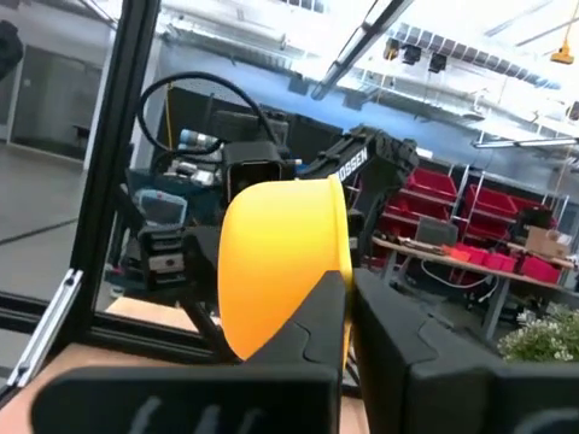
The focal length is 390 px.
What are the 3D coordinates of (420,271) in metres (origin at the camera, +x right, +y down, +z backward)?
(1.227, 0.514, -3.598)

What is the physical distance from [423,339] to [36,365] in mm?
545

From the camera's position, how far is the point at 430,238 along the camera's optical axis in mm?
3623

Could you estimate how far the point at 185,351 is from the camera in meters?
0.58

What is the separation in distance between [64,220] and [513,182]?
505.5cm

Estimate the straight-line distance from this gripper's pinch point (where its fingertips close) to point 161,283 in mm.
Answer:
235

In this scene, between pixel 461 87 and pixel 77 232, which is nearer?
pixel 77 232

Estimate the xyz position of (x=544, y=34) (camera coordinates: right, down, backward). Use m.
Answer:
(2.416, -1.732, -3.571)

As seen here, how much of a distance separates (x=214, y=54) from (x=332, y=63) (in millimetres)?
1435

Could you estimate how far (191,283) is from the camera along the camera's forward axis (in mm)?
306

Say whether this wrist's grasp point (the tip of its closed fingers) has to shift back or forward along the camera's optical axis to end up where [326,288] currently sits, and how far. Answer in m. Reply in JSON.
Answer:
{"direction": "back", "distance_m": 0.019}

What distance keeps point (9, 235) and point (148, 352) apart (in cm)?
316.9

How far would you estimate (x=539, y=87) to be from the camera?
4.09 metres

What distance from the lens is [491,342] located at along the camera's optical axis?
3517 millimetres

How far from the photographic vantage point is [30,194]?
432.7 centimetres

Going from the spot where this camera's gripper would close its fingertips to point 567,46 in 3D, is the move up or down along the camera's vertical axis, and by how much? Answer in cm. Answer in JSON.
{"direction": "up", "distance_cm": 78.6}

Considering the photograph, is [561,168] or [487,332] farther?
[561,168]

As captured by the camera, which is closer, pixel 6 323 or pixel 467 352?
pixel 467 352

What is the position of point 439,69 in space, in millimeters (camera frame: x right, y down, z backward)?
(1753, -1725, -4469)

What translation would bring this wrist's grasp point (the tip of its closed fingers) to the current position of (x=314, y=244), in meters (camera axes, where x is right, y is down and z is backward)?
(-0.007, -0.011, -0.012)

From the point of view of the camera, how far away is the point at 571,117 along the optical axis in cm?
439.7

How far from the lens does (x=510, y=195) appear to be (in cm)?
457.7

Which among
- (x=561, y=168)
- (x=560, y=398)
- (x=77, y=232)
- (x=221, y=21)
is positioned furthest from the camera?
(x=561, y=168)

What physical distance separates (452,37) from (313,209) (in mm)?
4347

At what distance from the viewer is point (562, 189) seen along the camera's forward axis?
182.31 inches

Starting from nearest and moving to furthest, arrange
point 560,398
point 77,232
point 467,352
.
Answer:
point 560,398 < point 467,352 < point 77,232

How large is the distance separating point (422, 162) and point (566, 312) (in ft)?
14.53
